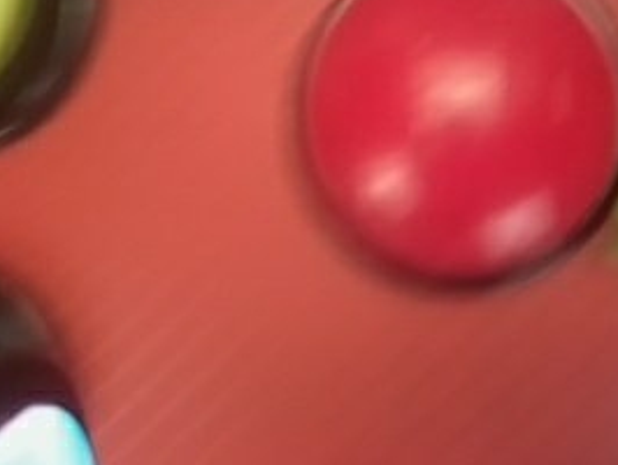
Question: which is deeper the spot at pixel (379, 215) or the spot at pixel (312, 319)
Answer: The more distant is the spot at pixel (312, 319).

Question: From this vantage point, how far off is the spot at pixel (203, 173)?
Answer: The camera is 21.3 centimeters from the spot at pixel (203, 173).

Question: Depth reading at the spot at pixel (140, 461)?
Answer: The camera is 22.3 centimeters from the spot at pixel (140, 461).

